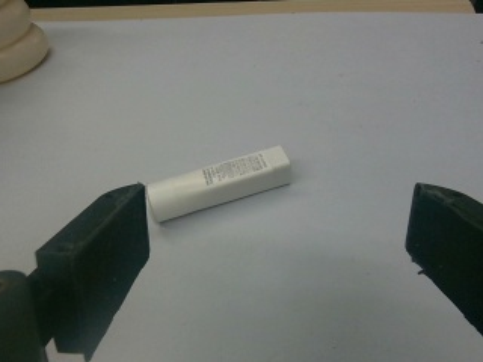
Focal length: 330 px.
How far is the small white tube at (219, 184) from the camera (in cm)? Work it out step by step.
True size ≈ 2.4 cm
Edges: (214, 165), (225, 203)
Size in the image = √((225 − 214)² + (203 − 165)²) = 40 px
Distance = focal length × true size / size in the image = 330 × 2.4 / 40 = 19.8 cm
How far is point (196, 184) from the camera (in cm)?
19.1
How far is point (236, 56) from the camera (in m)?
0.325
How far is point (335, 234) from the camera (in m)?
0.183
